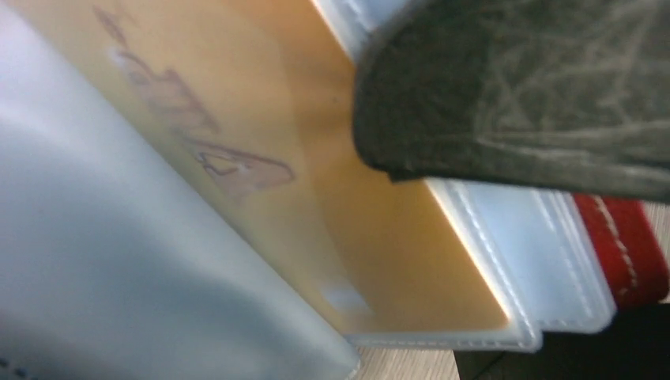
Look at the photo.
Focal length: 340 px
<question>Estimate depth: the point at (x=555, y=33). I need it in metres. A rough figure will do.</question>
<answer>0.03m</answer>
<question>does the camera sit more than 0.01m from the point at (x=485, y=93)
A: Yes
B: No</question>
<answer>A</answer>
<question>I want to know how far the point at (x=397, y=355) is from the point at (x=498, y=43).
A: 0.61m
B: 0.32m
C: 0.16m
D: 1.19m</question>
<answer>C</answer>
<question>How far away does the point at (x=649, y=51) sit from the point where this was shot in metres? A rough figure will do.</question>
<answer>0.03m</answer>
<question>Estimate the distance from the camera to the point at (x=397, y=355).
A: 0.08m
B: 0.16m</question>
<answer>B</answer>
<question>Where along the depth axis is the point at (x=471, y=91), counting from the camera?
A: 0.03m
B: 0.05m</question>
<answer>A</answer>
